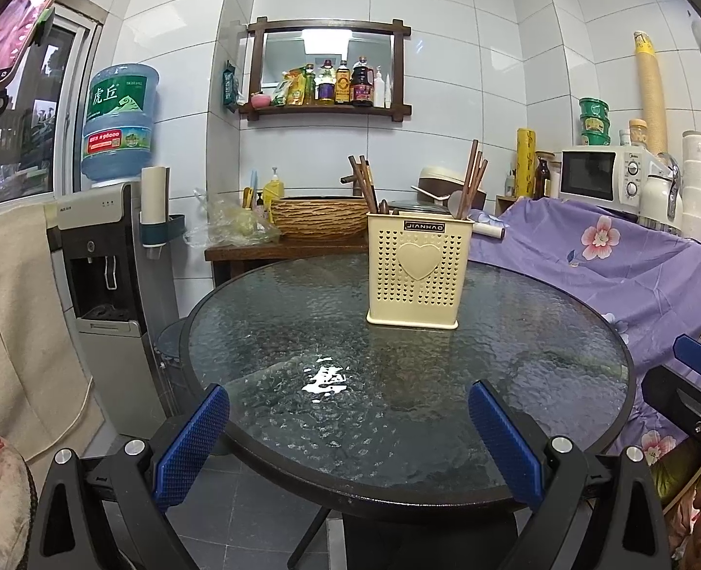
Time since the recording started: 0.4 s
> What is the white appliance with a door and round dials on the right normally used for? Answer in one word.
Heating
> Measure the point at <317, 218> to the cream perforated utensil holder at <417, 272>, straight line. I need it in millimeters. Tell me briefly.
Around 624 mm.
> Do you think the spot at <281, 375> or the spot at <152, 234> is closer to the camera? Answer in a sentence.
The spot at <281, 375> is closest.
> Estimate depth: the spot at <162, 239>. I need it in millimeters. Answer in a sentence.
It's roughly 745 mm from the lens.
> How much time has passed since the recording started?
0.4 seconds
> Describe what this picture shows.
A robot's gripper jaws reach over a round glass table holding a cream utensil holder with chopsticks, with a water dispenser on the left and a white microwave on the right.
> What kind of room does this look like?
A tiled kitchen or dining area
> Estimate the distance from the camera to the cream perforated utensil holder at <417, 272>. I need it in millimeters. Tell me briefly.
Somewhere near 391 mm.
